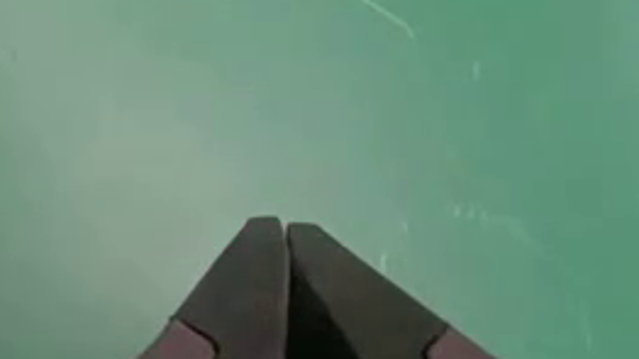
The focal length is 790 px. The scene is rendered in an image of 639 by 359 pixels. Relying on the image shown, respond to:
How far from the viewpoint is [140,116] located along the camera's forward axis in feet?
0.56

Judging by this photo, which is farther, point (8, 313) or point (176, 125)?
point (176, 125)

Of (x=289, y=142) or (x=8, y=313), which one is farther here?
(x=289, y=142)

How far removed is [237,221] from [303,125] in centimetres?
2.8

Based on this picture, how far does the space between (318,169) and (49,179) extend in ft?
0.19

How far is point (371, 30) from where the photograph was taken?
193 millimetres

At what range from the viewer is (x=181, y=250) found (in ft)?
0.54

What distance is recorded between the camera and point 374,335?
75 millimetres

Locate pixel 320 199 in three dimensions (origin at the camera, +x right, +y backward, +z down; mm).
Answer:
(0, -176, 4)

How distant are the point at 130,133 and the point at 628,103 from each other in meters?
0.12

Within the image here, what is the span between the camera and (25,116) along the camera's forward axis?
16.3cm

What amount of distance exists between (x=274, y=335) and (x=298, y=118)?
11.1cm

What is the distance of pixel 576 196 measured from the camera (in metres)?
0.19

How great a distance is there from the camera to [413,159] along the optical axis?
185mm

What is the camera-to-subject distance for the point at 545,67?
204 millimetres

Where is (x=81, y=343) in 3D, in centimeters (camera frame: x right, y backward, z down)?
(-4.7, -15.3, 3.2)

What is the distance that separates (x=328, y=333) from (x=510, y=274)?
0.11 metres

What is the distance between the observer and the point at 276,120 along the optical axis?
179mm

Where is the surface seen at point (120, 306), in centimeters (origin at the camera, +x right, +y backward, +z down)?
(-4.0, -15.7, 2.5)

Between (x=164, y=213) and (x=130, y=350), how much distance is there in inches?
1.13
